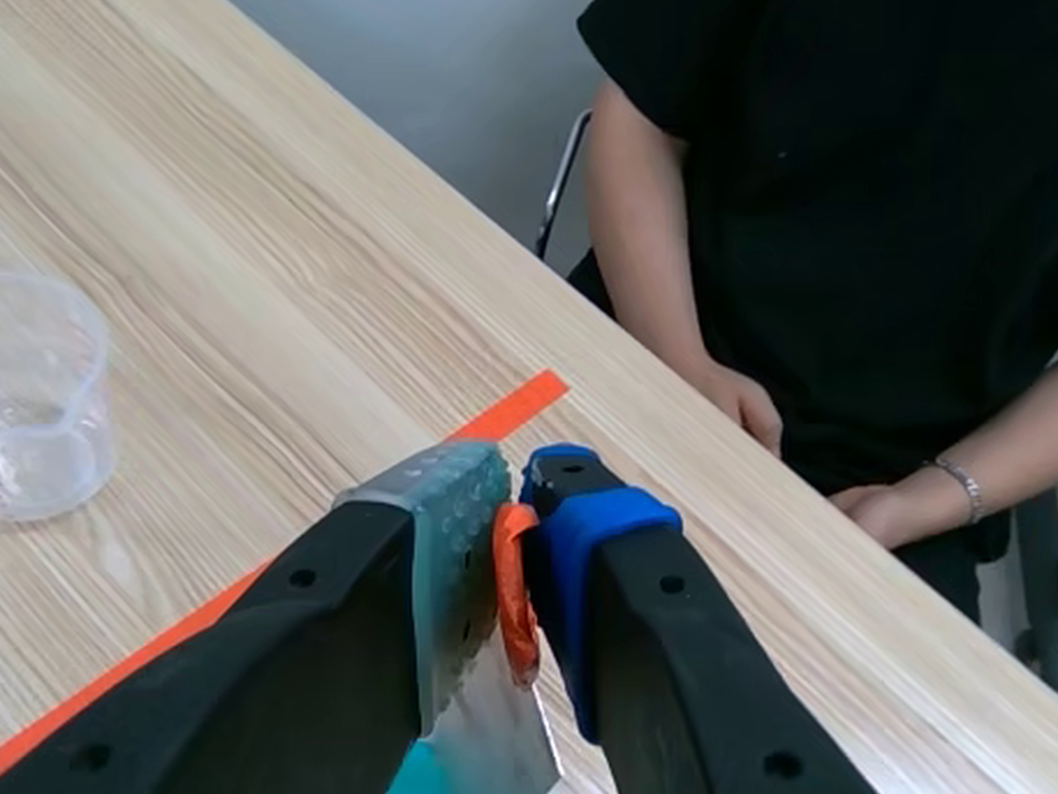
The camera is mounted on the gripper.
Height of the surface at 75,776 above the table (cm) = 35.4
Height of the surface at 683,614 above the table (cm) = 34.9
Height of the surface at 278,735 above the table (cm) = 34.2
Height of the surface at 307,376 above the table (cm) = 0.0
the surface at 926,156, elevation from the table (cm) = 8.9
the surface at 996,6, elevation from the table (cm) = 18.1
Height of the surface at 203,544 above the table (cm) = 0.0
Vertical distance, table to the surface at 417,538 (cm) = 33.1
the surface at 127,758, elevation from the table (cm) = 35.3
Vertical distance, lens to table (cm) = 42.3
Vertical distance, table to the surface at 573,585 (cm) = 33.2
